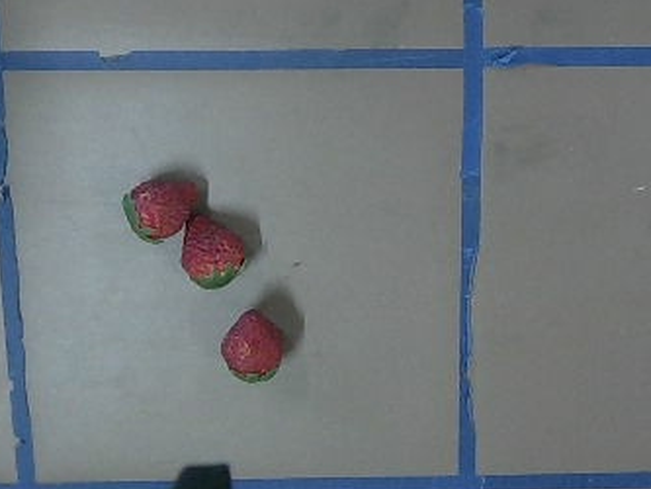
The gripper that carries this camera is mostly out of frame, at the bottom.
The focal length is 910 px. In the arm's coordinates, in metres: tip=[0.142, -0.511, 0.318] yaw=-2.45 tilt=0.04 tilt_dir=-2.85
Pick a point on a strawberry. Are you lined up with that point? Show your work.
Strawberry: at (251, 347)
Spot straight below the gripper: (442, 191)
Offset right in the picture ~ -0.099 m
Offset up in the picture ~ -0.073 m
Picture right, in the arm's axes = (cos(yaw), sin(yaw)) = (cos(-2.45), sin(-2.45)) = (-0.770, -0.638)
Picture up, in the arm's axes = (-sin(yaw), cos(yaw)) = (0.638, -0.770)
Move = offset right * picture right + offset up * picture up = -0.099 * (-0.770, -0.638) + (-0.073) * (0.638, -0.770) = (0.030, 0.119) m
New position = tip + move = (0.142, -0.511) + (0.030, 0.119) = (0.172, -0.392) m
Length of the move = sqrt(0.030**2 + 0.119**2) = 0.123 m
Lined up (within 0.02 m)? 0.123 >= 0.02, so no
